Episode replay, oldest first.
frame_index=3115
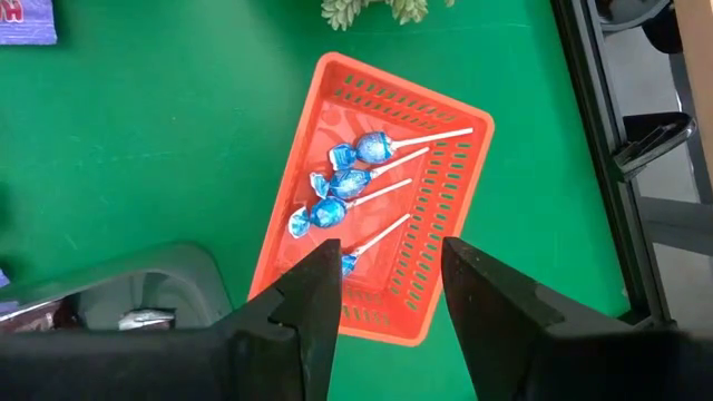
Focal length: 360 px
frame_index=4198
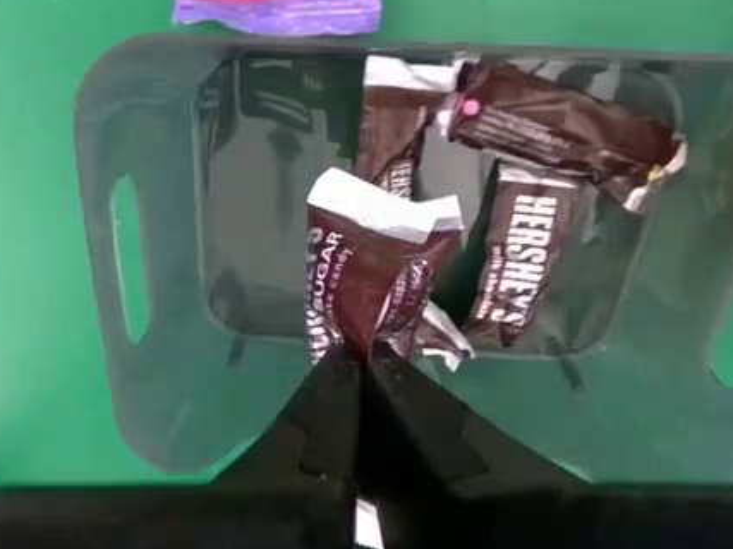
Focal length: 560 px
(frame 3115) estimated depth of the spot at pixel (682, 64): 323 mm
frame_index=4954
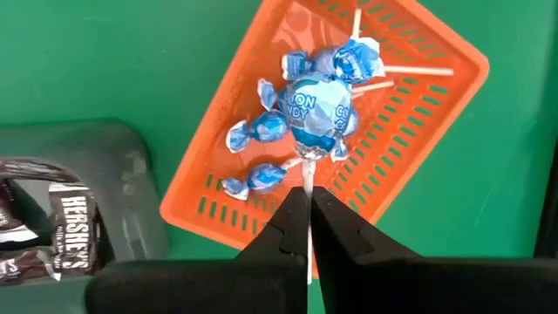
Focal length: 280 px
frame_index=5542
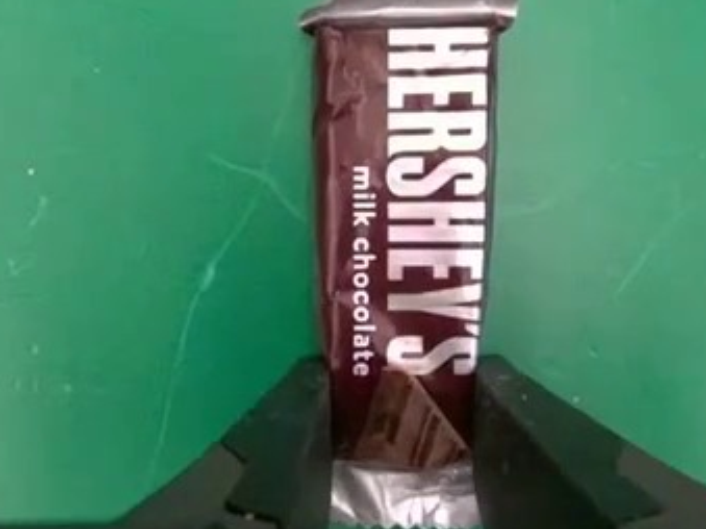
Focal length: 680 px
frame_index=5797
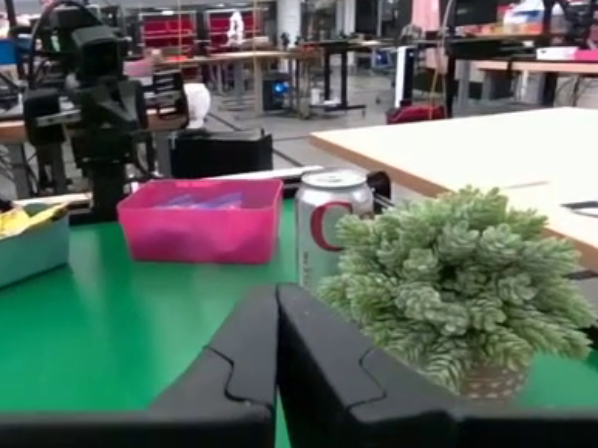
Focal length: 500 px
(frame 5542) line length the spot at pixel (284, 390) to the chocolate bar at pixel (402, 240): 25 mm
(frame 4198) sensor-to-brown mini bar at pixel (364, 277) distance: 106 mm
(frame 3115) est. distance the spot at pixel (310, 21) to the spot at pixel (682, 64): 332 mm
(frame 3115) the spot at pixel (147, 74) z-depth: 225 mm
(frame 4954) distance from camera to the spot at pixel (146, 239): 163 mm
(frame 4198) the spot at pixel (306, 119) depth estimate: 210 mm
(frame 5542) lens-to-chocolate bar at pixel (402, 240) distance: 91 mm
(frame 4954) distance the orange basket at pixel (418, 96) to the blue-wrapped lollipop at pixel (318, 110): 115 mm
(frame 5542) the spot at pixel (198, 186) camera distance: 98 mm
